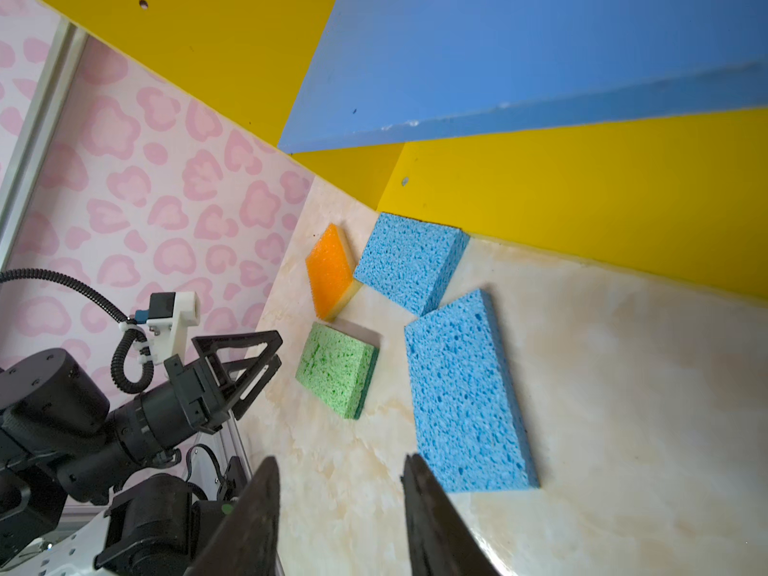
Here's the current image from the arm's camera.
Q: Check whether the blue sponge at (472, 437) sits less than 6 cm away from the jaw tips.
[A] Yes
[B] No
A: [B]
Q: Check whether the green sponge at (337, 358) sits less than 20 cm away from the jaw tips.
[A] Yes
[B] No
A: [B]
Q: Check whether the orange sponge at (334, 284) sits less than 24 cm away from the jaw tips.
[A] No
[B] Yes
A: [A]
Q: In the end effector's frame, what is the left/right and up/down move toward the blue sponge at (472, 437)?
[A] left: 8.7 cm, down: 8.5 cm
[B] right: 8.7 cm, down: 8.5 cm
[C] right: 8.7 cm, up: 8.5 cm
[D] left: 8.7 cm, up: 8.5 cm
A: [B]
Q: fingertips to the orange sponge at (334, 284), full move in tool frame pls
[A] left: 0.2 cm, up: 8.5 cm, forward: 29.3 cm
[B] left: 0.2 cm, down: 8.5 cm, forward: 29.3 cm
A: [B]
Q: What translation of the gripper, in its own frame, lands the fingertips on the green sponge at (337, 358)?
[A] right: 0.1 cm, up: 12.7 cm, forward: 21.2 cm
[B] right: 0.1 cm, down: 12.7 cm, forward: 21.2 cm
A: [B]
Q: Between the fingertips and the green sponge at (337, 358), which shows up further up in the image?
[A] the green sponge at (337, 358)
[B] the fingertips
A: [A]
